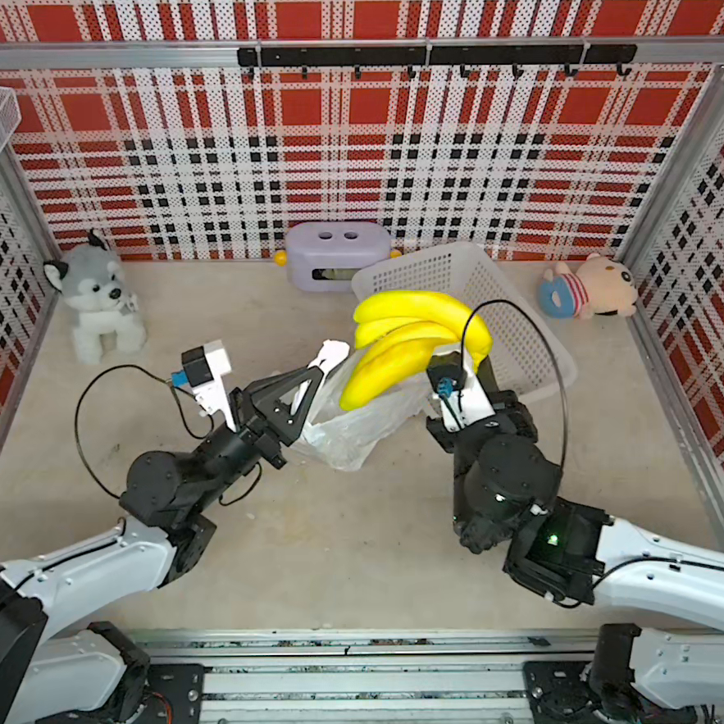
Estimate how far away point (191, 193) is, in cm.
115.7
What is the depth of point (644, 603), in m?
0.504
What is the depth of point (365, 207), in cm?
120.8
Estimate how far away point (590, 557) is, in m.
0.518
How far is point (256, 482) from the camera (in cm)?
68.4
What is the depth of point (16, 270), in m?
1.132
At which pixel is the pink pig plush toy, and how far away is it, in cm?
(601, 286), 110.5 cm
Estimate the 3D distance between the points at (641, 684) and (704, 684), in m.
0.068
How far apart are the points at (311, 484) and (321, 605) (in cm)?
17.5
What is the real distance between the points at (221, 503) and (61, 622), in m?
0.231
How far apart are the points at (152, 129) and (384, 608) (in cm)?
84.6
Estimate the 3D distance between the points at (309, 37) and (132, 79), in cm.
29.6
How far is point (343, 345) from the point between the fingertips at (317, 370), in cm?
3.9
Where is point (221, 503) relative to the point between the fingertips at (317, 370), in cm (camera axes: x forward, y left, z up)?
4.1, 11.1, -15.8
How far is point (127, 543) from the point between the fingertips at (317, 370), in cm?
25.5
